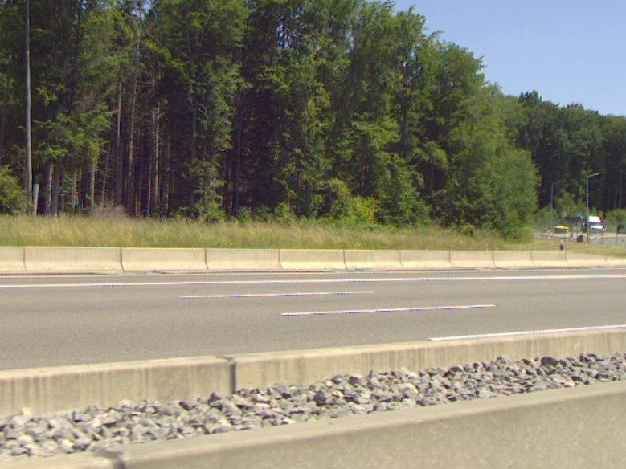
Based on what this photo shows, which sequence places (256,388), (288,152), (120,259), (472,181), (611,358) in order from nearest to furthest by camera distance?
(256,388) → (611,358) → (120,259) → (288,152) → (472,181)

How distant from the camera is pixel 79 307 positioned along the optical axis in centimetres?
1308

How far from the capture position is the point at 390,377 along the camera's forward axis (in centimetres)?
437

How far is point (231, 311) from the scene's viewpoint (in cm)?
1372

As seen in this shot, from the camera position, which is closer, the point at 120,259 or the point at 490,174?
the point at 120,259

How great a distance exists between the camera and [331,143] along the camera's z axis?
76588mm

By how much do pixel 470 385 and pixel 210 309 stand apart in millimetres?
9816

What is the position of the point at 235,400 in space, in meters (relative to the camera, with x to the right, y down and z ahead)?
(-0.35, 0.72, 3.56)

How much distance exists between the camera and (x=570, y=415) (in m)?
3.66

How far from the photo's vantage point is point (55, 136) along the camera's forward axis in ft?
176

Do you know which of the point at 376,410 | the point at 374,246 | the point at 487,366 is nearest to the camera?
the point at 376,410

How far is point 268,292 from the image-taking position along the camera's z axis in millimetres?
17851

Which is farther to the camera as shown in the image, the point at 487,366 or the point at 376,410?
the point at 487,366

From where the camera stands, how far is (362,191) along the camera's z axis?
8063 cm

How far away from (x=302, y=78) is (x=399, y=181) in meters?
13.4

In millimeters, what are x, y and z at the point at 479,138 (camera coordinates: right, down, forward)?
(14953, -8583, 77596)

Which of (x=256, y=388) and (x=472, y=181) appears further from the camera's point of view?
(x=472, y=181)

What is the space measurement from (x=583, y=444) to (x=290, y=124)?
228ft

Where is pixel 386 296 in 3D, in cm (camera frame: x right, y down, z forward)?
(156, 131, 1815)

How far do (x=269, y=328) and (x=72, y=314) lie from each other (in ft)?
10.5

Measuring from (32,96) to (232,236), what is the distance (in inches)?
1068

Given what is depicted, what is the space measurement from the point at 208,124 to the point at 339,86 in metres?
20.5

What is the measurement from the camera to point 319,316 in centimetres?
1362
